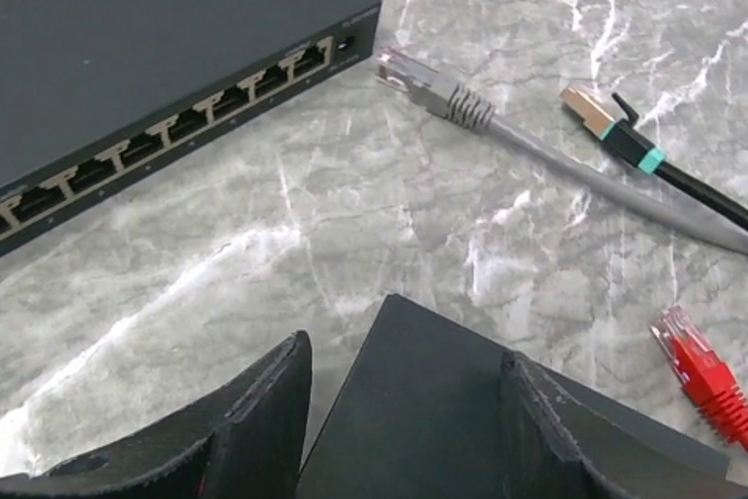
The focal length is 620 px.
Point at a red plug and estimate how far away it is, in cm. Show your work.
Position in the image: (708, 378)
Endpoints: (699, 412), (738, 385)
Apparent size = √((738 − 699)² + (412 − 385)²) = 47 px
Actual size ≈ 1.4 cm
Distance = focal length × actual size ÷ apparent size = 620 × 1.4 ÷ 47 = 18.5 cm
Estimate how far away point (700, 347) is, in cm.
18.8
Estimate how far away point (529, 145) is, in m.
0.208
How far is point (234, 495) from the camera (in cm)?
9.2
